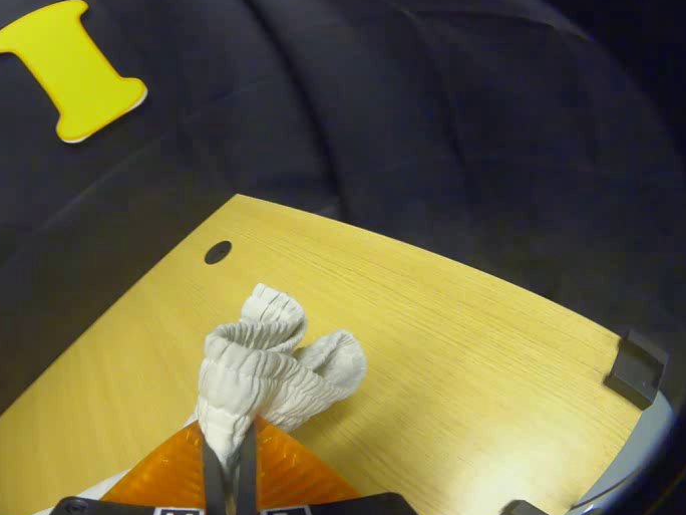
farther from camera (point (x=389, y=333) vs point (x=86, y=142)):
Point (x=86, y=142)
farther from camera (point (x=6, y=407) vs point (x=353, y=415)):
Point (x=6, y=407)
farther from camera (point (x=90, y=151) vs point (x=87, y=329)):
Point (x=87, y=329)
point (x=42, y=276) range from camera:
36.9 centimetres
